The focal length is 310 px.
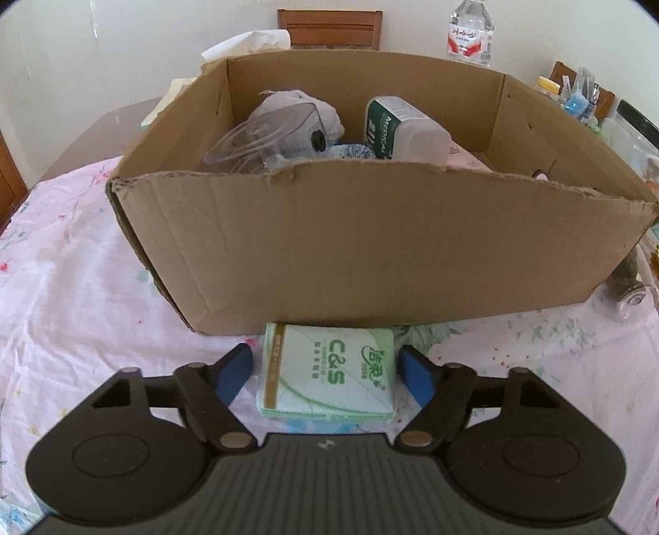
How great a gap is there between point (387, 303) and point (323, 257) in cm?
4.7

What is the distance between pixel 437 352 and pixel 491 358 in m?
0.035

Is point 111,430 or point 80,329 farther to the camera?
point 80,329

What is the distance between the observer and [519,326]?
6.67 inches

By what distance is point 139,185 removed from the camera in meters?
0.082

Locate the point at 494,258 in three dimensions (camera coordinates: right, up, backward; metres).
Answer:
(0.074, 0.008, -0.120)

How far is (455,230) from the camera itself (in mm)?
104

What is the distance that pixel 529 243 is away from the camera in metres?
0.112

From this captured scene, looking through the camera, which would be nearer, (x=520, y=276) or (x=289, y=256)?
(x=289, y=256)

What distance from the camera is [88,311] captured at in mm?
169

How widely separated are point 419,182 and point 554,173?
0.220 meters

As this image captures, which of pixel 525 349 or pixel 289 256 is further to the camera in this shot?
pixel 525 349

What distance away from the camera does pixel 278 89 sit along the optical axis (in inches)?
9.58

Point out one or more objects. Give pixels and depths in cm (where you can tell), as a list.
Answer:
- plush toy (328, 119)
- pink cloth (82, 296): 17.6 cm
- tissue pack (329, 375): 13.4 cm
- medical bottle (395, 127): 21.5 cm
- cardboard box (370, 246): 10.9 cm

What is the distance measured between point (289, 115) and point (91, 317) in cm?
19.4

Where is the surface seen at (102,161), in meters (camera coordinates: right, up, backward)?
(-0.300, 0.156, -0.310)

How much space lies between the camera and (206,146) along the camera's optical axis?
0.184 meters

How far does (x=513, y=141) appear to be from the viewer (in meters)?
0.252
